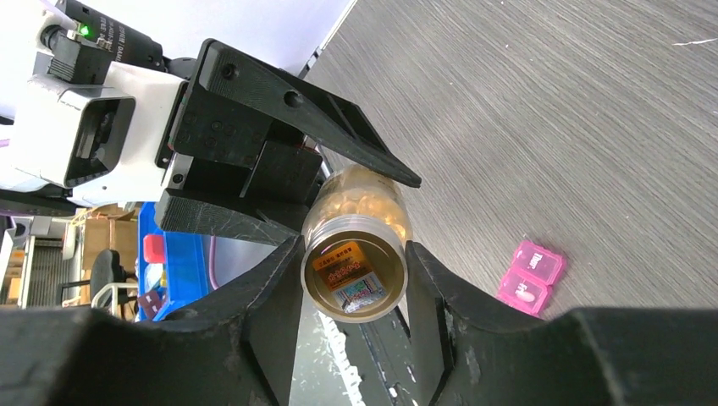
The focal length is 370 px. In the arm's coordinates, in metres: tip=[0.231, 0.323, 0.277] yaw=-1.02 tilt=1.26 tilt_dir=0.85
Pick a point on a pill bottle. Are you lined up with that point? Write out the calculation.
Pill bottle: at (357, 226)
Spot straight below the gripper: (353, 245)
Gap right in the image ≈ 0.015 m
Gap up in the image ≈ 0.004 m
Image right, in the arm's axes = (cos(yaw), sin(yaw)) = (cos(-1.02), sin(-1.02)) = (0.523, -0.852)
Image up, in the arm's axes = (-sin(yaw), cos(yaw)) = (0.852, 0.523)
Move = gap right * image right + gap up * image up = 0.015 * (0.523, -0.852) + 0.004 * (0.852, 0.523) = (0.011, -0.011) m
New position = tip + move = (0.231, 0.323) + (0.011, -0.011) = (0.242, 0.312) m
Distance to move = sqrt(0.011^2 + (-0.011)^2) = 0.016 m
Lined up (within 0.02 m)? 0.016 < 0.02, so yes
